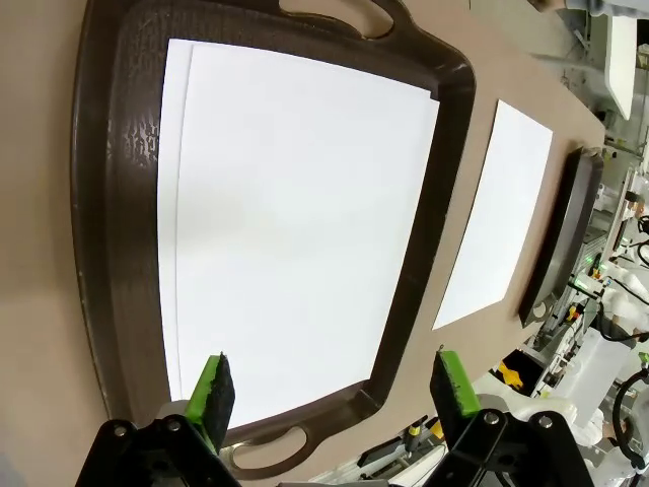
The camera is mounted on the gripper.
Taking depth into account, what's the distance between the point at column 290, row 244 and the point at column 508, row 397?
~91.4 cm

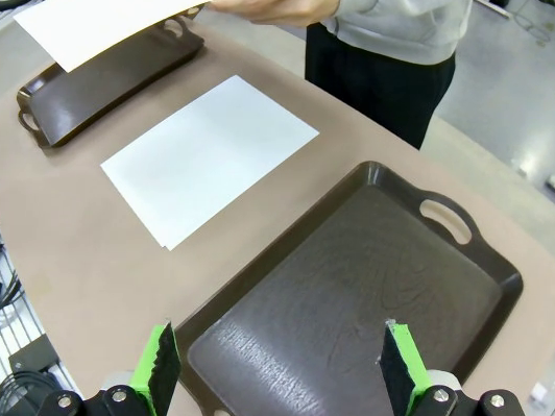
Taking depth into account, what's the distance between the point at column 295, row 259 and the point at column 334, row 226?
~7.0 cm

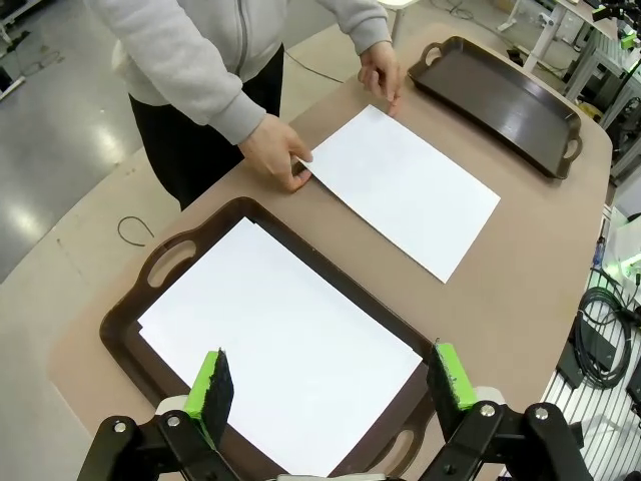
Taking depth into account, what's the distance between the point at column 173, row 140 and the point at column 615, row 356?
~109.4 cm

